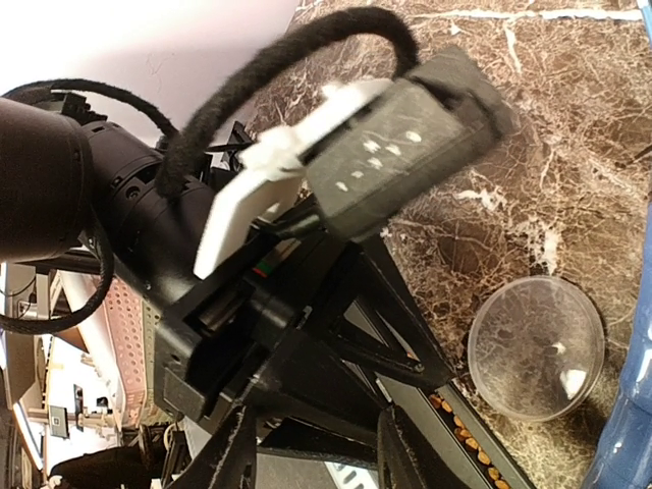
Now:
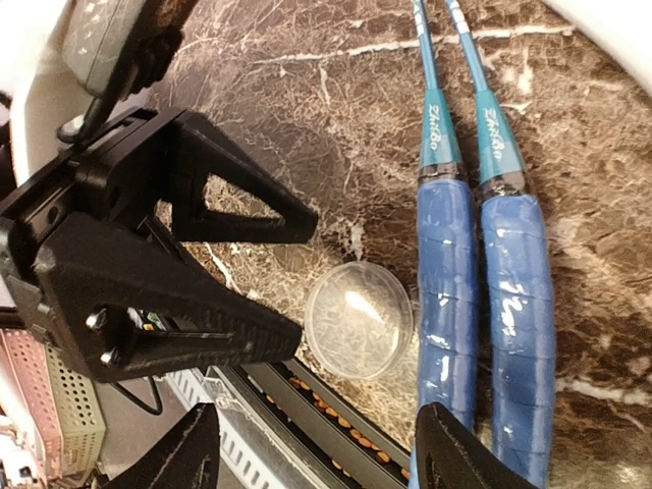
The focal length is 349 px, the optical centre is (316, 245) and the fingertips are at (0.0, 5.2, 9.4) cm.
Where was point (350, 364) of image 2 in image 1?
[514, 397]
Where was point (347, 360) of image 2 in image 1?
[510, 392]
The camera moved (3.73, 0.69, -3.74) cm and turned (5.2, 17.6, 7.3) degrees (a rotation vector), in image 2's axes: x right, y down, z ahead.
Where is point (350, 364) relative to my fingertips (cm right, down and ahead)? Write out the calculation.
Match in image 1: (514, 397)
Lens distortion: too large to triangulate
Depth: about 18.5 cm
Right of the camera: about 1.9 cm
Down from the camera: about 6.6 cm
Offset = (right, down, depth) - fingertips = (1.9, 6.6, 18.5) - (0.0, 5.2, 9.4) = (1.9, 1.4, 9.1) cm
Between the fingers? no
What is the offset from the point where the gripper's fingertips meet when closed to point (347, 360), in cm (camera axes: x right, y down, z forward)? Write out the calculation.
Match in image 1: (510, 392)
Lens distortion: too large to triangulate
Depth: about 18.7 cm
Right of the camera: about 1.7 cm
Down from the camera: about 6.4 cm
Offset = (right, down, depth) - fingertips = (1.7, 6.4, 18.7) - (0.0, 5.2, 9.4) = (1.7, 1.2, 9.3) cm
Between the fingers? no
